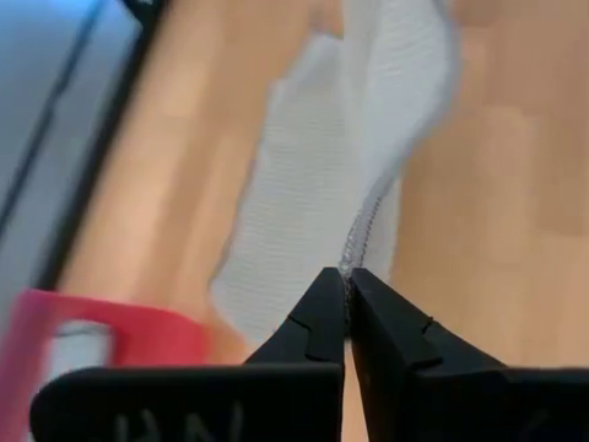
**If you stretched a string from the surface at <107, 177> straight to the surface at <49, 262>, how long would it be? A rough figure will do. Tell me briefly.**
roughly 12 centimetres

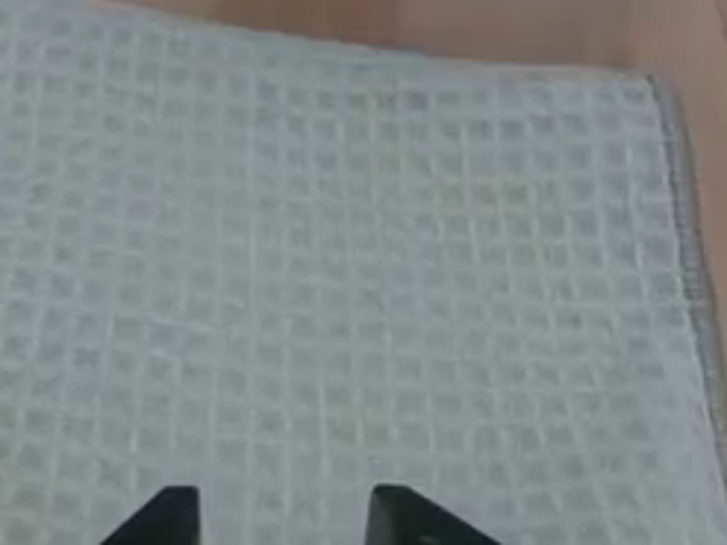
**If you stretched a string from the surface at <607, 134> straight to the surface at <404, 340>, how long would it be? A rough figure will do. Tell me briefly.**
roughly 9 centimetres

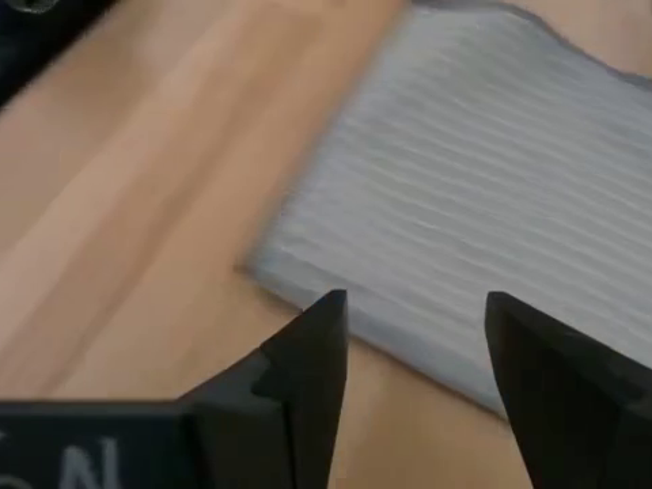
**If you stretched a string from the surface at <635, 265> straight to the surface at <484, 438>, how long would it be? A rough figure will do. Tell me briefly.**
roughly 10 centimetres

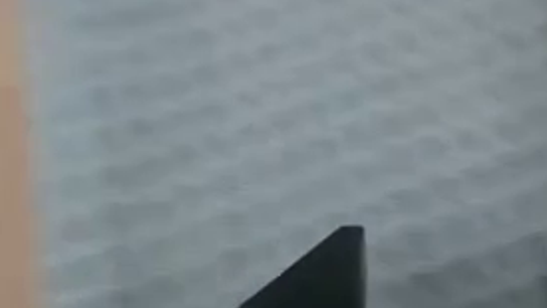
**If you stretched a string from the surface at <337, 175> straight to the surface at <94, 140>, how long would it be? A rough figure will do. Tell me briefly.**
roughly 5 centimetres

